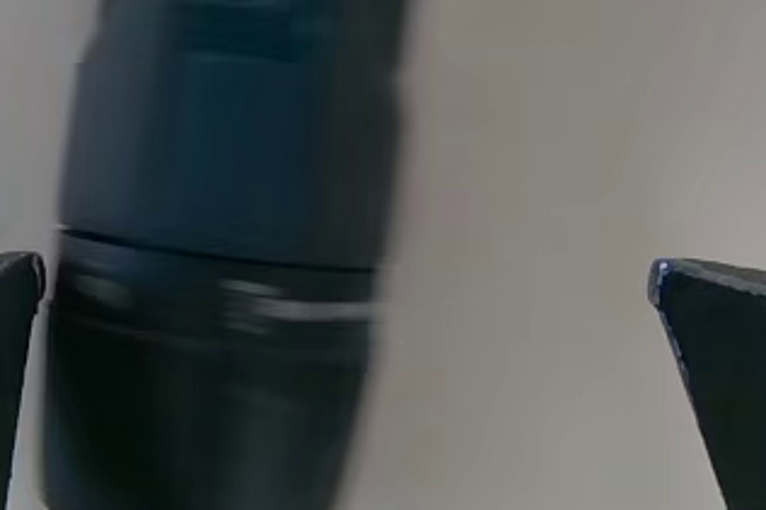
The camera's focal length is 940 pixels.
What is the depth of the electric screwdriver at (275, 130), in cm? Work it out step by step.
Actual size ~ 3.3 cm
Endpoints: (76, 106), (397, 145)
Apparent size = sqrt((397 - 76)**2 + (145 - 106)**2) = 323 px
Distance from the camera = focal length * actual size / apparent size = 940 * 3.3 / 323 = 9.6 cm
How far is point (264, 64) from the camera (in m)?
0.088
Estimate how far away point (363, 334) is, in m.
0.095
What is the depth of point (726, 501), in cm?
8.8
